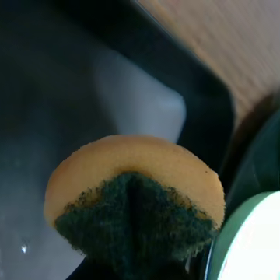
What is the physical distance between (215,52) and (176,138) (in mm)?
86

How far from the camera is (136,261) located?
6.4 centimetres

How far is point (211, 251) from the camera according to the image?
23.2cm

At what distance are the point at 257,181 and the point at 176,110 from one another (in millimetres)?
152

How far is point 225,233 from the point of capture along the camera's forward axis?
237mm

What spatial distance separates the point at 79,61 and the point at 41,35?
2.5 centimetres

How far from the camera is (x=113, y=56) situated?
0.160 metres

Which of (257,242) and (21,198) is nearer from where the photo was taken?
(21,198)

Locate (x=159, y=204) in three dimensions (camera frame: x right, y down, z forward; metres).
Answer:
(0.005, 0.017, 0.066)

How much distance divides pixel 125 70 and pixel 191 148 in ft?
0.249

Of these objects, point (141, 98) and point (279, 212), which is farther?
point (279, 212)

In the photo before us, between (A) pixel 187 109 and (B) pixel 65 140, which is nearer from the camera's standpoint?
(B) pixel 65 140

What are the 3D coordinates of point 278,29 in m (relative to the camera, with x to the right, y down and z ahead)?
(0.151, -0.121, 0.279)

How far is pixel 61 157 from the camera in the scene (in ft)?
0.486

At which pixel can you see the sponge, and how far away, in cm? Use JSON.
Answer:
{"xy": [134, 203], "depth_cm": 6.6}

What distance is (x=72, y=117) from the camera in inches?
5.88

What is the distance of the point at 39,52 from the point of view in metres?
0.133

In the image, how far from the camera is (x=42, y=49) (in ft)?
0.439
